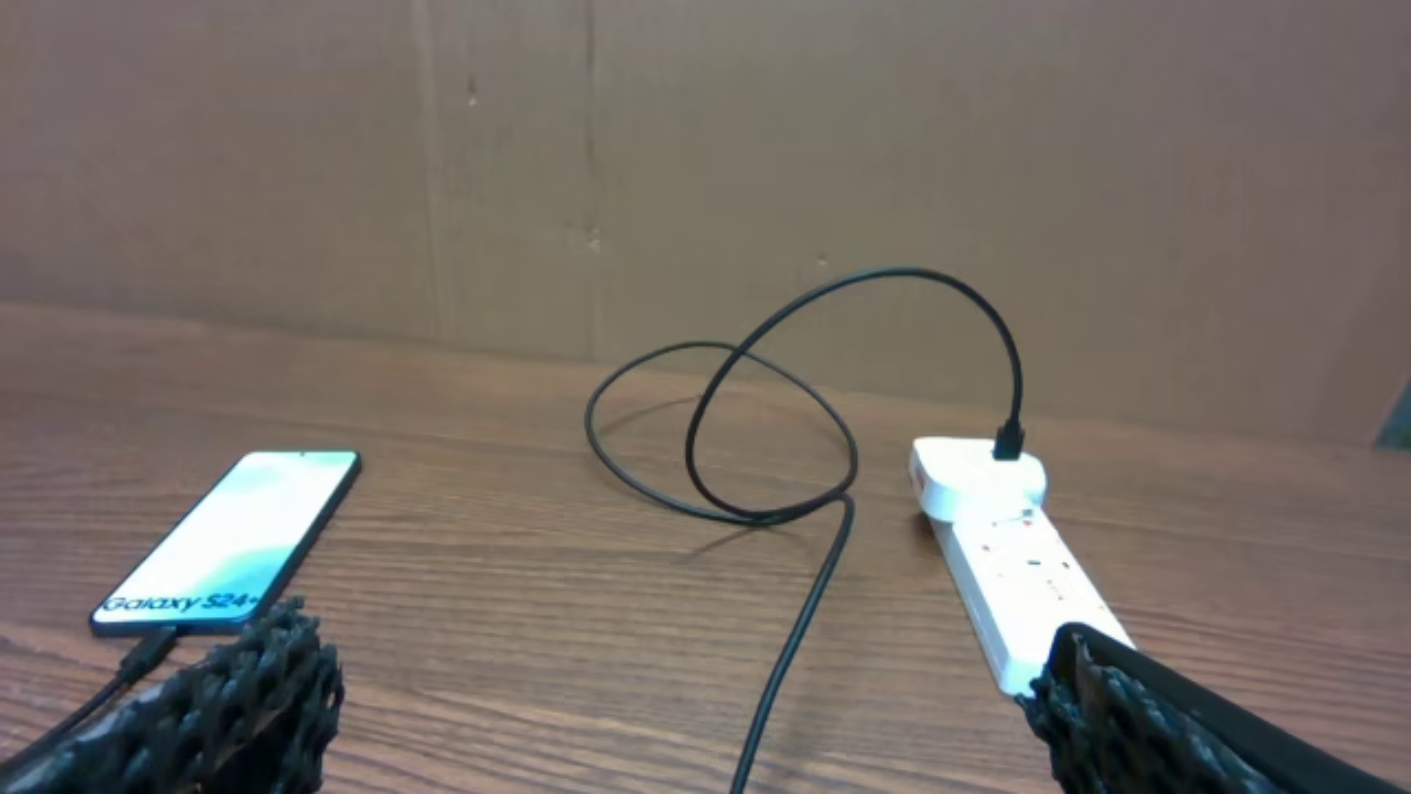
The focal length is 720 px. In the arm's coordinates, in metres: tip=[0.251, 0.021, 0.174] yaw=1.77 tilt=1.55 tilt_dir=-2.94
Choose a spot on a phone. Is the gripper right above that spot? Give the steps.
Phone: pixel (212, 574)
Where the gripper would land: below the picture
Gap right in the picture: about -0.237 m
Gap up in the picture: about 0.211 m
Picture right, in the arm's axes = (cos(yaw), sin(yaw)) = (cos(1.77), sin(1.77)) = (-0.198, 0.980)
Picture up, in the arm's axes = (-sin(yaw), cos(yaw)) = (-0.980, -0.198)
Move = gap right * picture right + gap up * picture up = -0.237 * (-0.198, 0.980) + 0.211 * (-0.980, -0.198) = (-0.160, -0.274) m
New position = tip + move = (0.251, 0.021) + (-0.160, -0.274) = (0.091, -0.253) m
Distance to move = sqrt((-0.160)^2 + (-0.274)^2) = 0.317 m
Lined up (within 0.02 m)? 0.317 >= 0.02, so no
